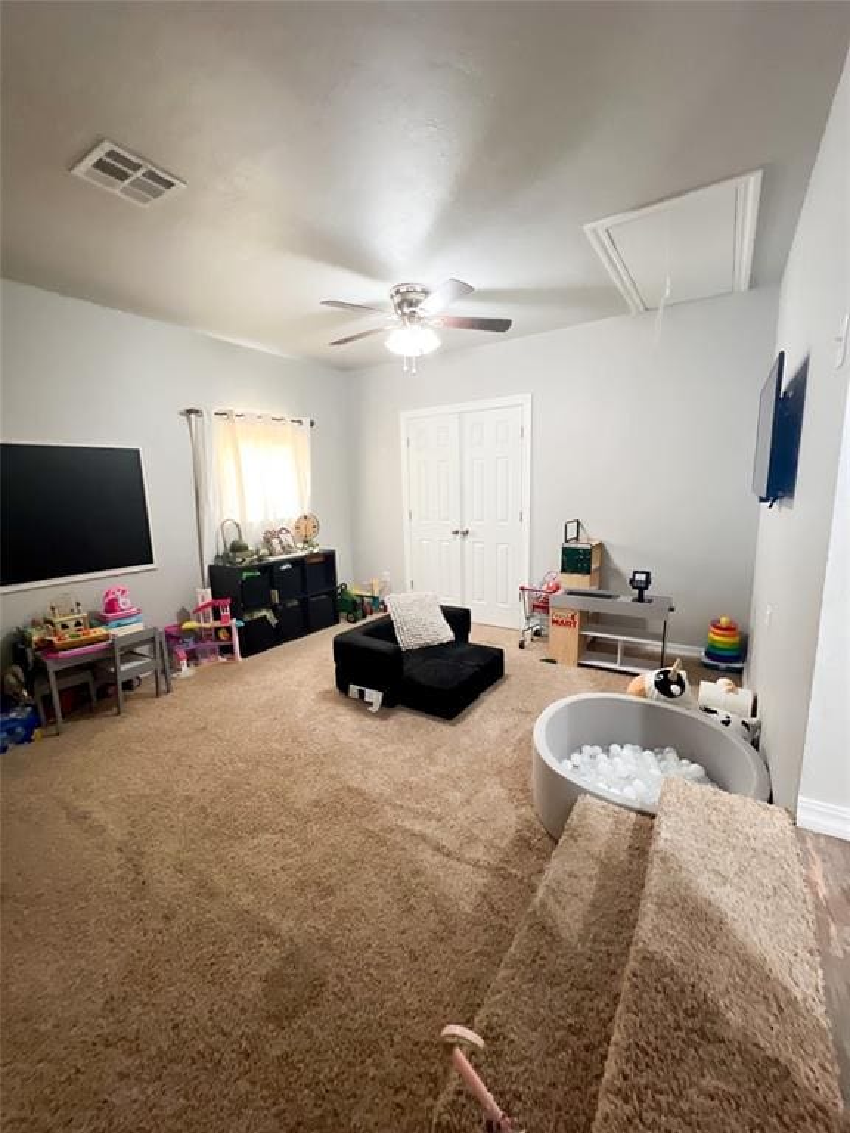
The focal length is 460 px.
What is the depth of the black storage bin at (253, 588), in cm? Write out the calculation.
Edges: (255, 570), (255, 610)
Actual size ≈ 36.9 cm
Size in the image = 610 − 570 = 40 px
Distance = focal length × actual size ÷ size in the image = 460 × 36.9 ÷ 40 = 424.4 cm
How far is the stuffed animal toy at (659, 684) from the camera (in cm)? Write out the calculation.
Edges: (626, 687), (690, 687)
Actual size ≈ 33.2 cm
Size in the image = 690 − 626 = 64 px
Distance = focal length × actual size ÷ size in the image = 460 × 33.2 ÷ 64 = 238.6 cm
